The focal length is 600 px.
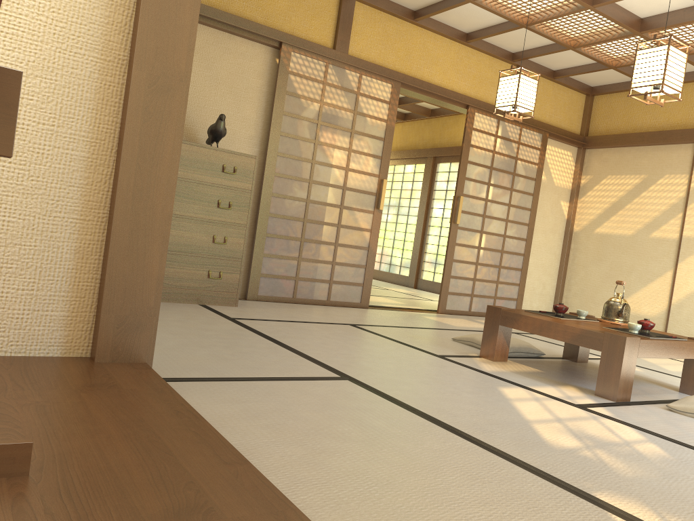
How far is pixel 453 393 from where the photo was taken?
284cm

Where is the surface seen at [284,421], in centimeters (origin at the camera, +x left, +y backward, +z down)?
(21, -206, 55)

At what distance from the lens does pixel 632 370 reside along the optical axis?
3.22 metres

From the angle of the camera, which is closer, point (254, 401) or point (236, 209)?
point (254, 401)

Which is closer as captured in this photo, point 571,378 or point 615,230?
point 571,378

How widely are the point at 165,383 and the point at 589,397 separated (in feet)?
7.61

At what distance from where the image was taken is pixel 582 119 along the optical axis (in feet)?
25.0

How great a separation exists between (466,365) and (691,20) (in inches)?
148

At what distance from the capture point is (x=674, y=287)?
653 cm

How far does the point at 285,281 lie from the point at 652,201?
14.3 ft

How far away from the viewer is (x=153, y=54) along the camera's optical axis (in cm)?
197

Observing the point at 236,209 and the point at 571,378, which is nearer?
the point at 571,378

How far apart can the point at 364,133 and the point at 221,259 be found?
2016mm

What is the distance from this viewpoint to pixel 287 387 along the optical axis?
2.50 m

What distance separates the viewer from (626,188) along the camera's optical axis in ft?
23.4

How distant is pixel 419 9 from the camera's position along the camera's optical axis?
591 centimetres

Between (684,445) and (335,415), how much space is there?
149 centimetres

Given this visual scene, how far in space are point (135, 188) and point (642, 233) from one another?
6.43 meters

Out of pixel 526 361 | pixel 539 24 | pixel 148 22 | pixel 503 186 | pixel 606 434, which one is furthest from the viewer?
pixel 503 186

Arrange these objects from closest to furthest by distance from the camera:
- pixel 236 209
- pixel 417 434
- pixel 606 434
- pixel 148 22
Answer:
pixel 148 22 → pixel 417 434 → pixel 606 434 → pixel 236 209

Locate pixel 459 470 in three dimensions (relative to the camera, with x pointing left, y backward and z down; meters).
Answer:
(-0.34, -1.83, 0.64)

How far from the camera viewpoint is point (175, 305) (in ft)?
14.2

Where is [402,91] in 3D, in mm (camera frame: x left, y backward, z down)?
(-565, -6144, -1722)
